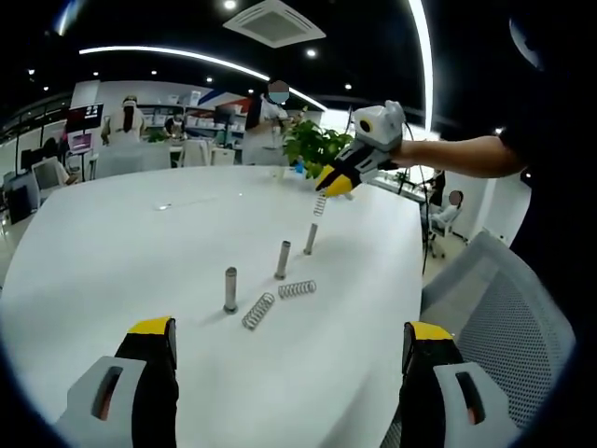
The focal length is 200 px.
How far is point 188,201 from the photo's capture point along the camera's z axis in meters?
0.496

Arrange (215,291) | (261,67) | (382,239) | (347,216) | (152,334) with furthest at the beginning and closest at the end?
(261,67) > (347,216) > (382,239) > (215,291) > (152,334)

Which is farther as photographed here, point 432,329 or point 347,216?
point 347,216

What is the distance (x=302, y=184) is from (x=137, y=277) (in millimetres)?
918

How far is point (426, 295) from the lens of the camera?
31.2 centimetres

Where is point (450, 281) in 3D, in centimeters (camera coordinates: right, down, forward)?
(28.3, 9.2, 27.1)

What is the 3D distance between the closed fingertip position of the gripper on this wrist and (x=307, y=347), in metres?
0.091

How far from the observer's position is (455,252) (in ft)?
9.882

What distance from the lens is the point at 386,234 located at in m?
0.560

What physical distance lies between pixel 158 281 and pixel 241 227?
22.5cm

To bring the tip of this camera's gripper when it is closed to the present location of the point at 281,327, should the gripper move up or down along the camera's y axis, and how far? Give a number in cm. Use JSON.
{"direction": "down", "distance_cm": 4.8}

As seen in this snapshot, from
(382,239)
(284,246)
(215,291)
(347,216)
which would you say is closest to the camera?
(215,291)

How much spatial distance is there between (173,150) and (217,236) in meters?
2.767

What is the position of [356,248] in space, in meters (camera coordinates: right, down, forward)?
(0.137, 0.040, 0.427)

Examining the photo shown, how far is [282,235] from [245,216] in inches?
4.82

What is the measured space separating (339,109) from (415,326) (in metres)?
5.711

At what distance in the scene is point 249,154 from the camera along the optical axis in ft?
5.052

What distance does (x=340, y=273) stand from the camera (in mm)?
323

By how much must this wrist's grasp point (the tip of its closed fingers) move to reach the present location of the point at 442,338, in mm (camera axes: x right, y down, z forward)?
(74, -2, -45)

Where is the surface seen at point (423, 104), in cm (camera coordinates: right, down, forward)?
(273.0, -271.7, 290.4)

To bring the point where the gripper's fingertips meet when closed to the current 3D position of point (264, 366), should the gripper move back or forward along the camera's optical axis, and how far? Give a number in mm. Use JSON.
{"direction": "forward", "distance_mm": 36}

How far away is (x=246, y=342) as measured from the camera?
173 millimetres

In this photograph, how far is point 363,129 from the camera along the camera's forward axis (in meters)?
0.280

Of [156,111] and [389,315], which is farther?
[156,111]

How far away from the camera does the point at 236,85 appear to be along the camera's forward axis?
12.961 ft

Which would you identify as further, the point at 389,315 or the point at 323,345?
the point at 389,315

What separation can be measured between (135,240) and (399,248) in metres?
0.606
